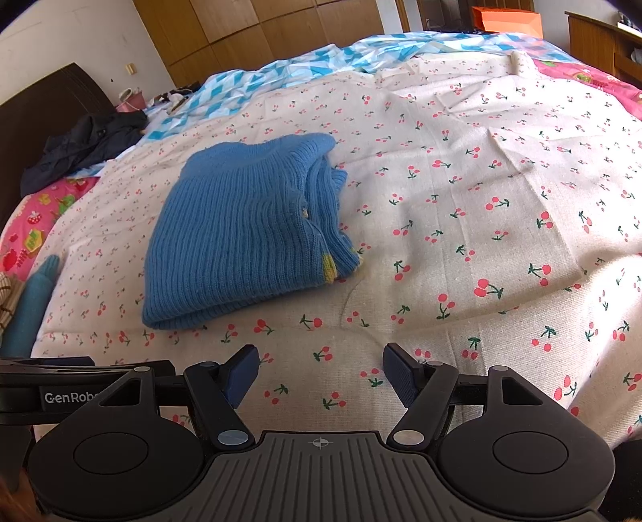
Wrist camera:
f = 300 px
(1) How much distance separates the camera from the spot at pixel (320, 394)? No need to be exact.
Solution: Somewhere near 16cm.
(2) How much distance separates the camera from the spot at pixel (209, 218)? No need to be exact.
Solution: Somewhere near 22cm.
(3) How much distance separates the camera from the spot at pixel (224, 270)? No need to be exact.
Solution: Somewhere near 19cm.
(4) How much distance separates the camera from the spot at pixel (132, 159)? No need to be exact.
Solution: Somewhere near 63cm.
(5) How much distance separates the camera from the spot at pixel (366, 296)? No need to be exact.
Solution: Somewhere near 20cm.
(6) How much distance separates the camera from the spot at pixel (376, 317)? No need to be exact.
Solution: Somewhere near 19cm.
